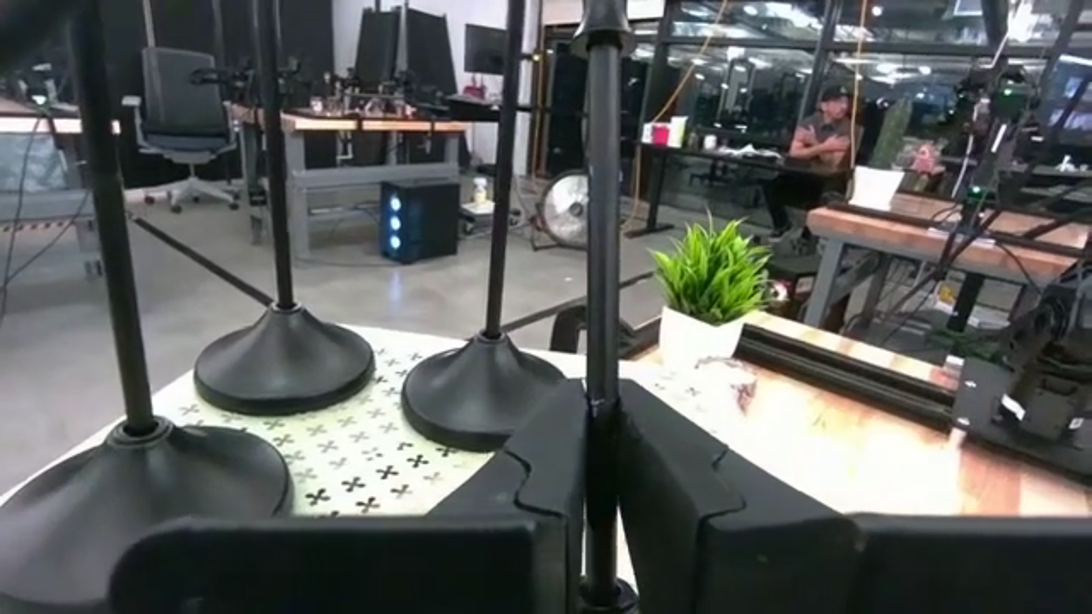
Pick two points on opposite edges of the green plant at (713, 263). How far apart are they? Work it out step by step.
Real size ≈ 10.4 cm
Opposite edges: (700, 226), (732, 319)
Size in pixels = sqrt((732 - 700)^2 + (319 - 226)^2) = 98 px
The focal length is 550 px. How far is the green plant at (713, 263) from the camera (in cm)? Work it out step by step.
Depth = focal length * real size / size in pixels = 550 * 10.4 / 98 = 58.4 cm
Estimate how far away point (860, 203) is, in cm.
178.5
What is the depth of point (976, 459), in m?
0.501
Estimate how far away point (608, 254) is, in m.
0.099
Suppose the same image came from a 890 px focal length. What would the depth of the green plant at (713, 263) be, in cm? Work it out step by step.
Depth = focal length * real size / size in pixels = 890 * 10.4 / 98 = 94.4 cm
